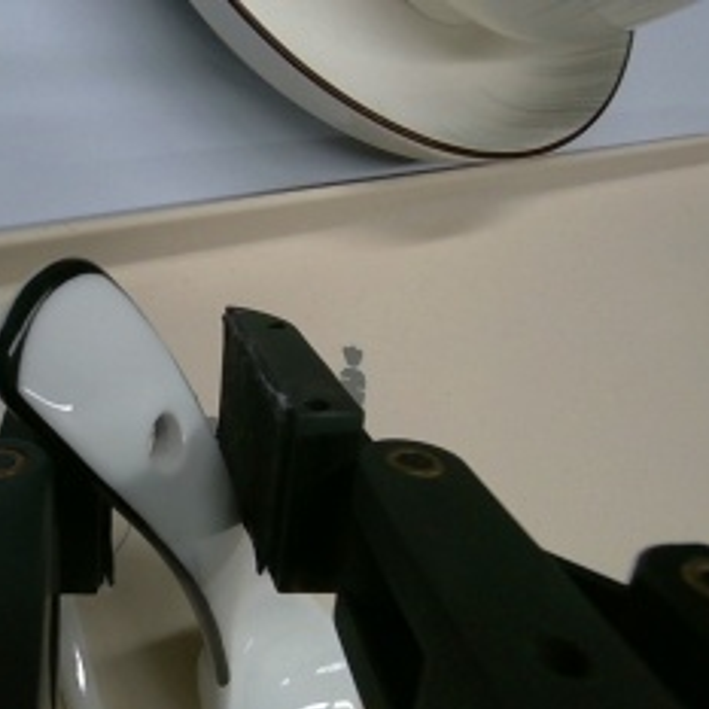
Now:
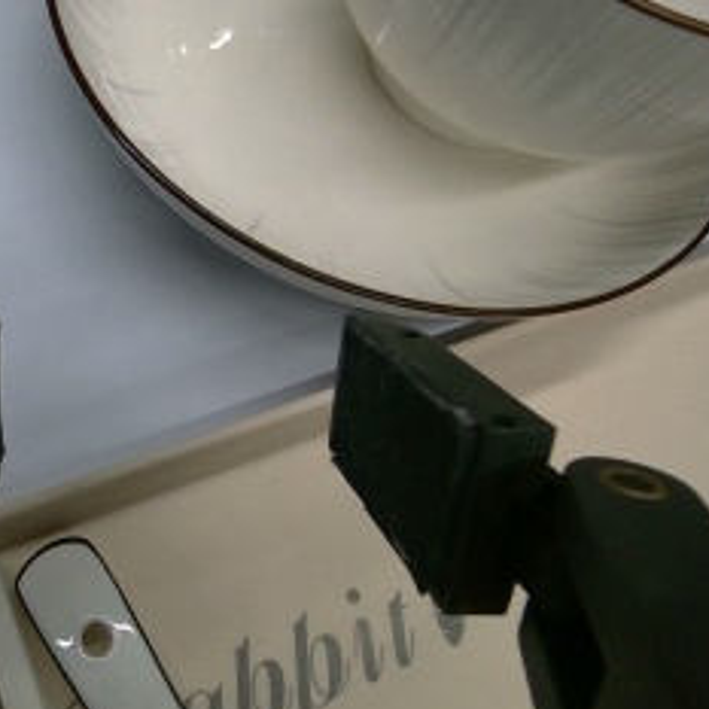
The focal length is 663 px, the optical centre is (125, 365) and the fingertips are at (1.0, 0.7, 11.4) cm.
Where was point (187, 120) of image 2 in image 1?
out of view
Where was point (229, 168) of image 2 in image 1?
out of view
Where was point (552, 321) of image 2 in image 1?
[463, 177]
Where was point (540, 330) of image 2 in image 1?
[454, 183]
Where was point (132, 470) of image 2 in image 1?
[118, 226]
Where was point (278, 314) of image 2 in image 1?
[254, 128]
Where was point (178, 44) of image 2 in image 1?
out of view
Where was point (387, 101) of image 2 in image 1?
out of view
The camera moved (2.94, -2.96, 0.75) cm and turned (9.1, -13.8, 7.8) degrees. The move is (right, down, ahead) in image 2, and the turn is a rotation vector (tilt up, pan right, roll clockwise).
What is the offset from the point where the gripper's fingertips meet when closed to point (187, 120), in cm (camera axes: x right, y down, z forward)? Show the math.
Same point in image 1: out of view, so can't triangulate
Depth by eye ~ 17.2 cm
Right of the camera = (x - centre x) * depth / focal length = (187 - 125) * 17.2 / 663 = 1.6 cm
Down from the camera = (y - centre y) * depth / focal length = (120 - 365) * 17.2 / 663 = -6.4 cm
From the fingertips = (right, down, depth) - fingertips = (1.6, -6.4, 17.2) - (1.0, 0.7, 11.4) = (0.6, -7.1, 5.8) cm
If I closed now, would that point be between the fingertips? no
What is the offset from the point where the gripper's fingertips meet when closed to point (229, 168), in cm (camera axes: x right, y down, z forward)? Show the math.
Same point in image 1: out of view, so can't triangulate
Depth by eye ~ 16.8 cm
Right of the camera = (x - centre x) * depth / focal length = (229 - 125) * 16.8 / 663 = 2.6 cm
Down from the camera = (y - centre y) * depth / focal length = (168 - 365) * 16.8 / 663 = -5.0 cm
From the fingertips = (right, down, depth) - fingertips = (2.6, -5.0, 16.8) - (1.0, 0.7, 11.4) = (1.6, -5.7, 5.4) cm
If I closed now, would that point be between the fingertips? no
